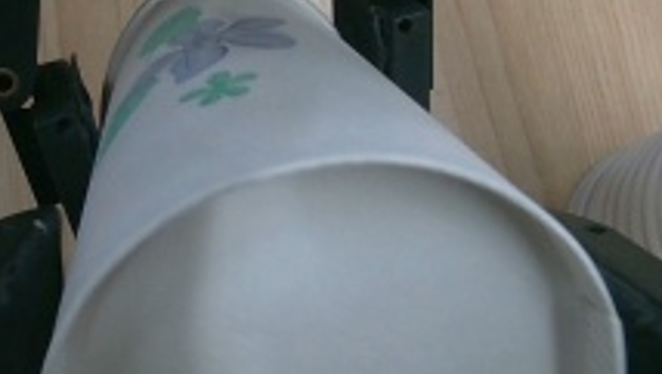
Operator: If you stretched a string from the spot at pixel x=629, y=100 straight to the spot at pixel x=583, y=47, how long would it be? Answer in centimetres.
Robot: 2.3
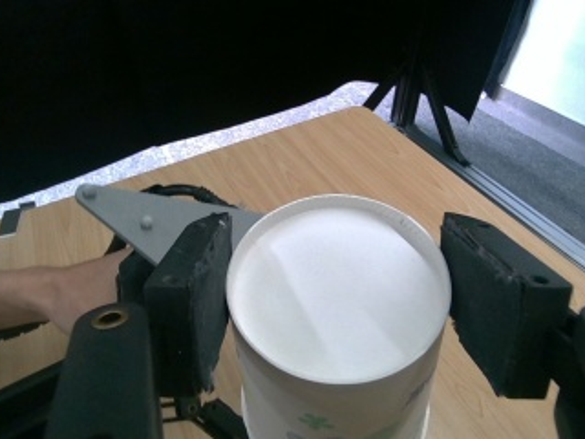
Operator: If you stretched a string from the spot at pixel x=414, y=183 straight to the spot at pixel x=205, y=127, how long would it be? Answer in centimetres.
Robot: 107.9
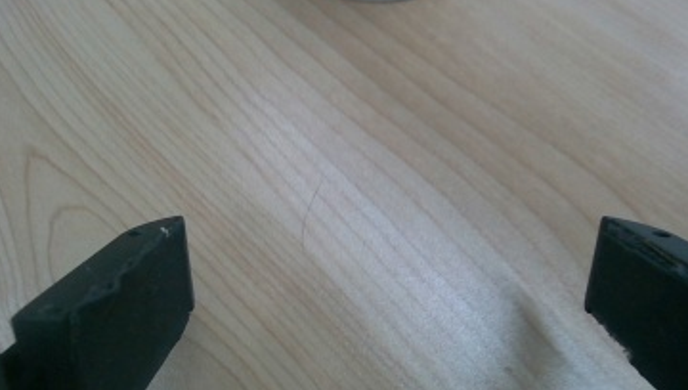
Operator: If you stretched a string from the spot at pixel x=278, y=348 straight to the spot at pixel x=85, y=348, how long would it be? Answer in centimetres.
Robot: 6.0
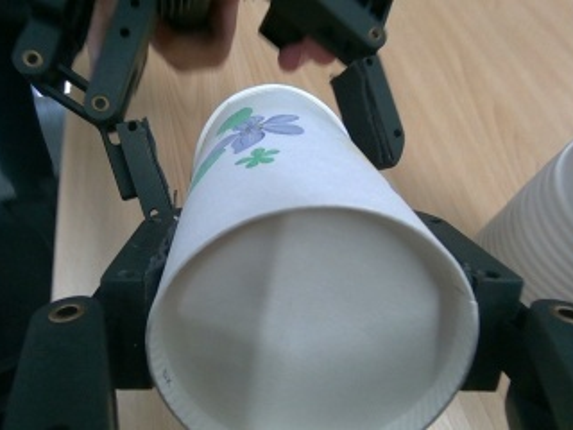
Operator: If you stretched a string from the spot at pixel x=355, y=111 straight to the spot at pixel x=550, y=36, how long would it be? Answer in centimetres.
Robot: 32.3
